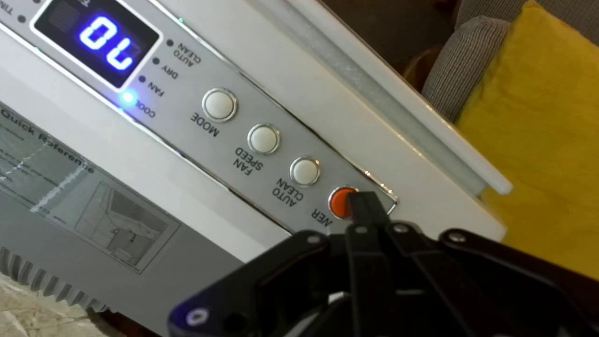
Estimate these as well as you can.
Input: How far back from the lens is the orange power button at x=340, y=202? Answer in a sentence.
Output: From the lens, the orange power button at x=340, y=202 is about 17 centimetres away.
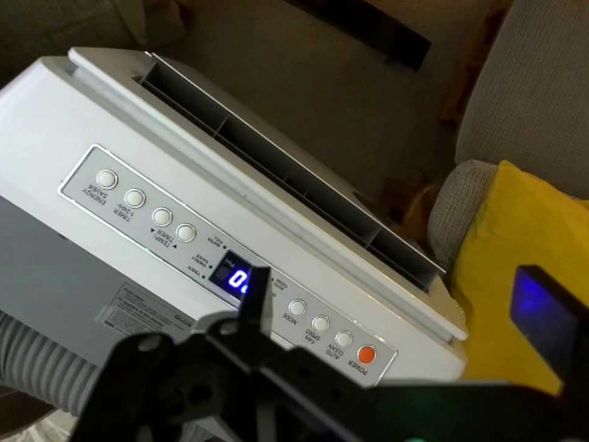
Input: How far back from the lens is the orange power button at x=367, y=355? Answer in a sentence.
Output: From the lens, the orange power button at x=367, y=355 is about 40 centimetres away.
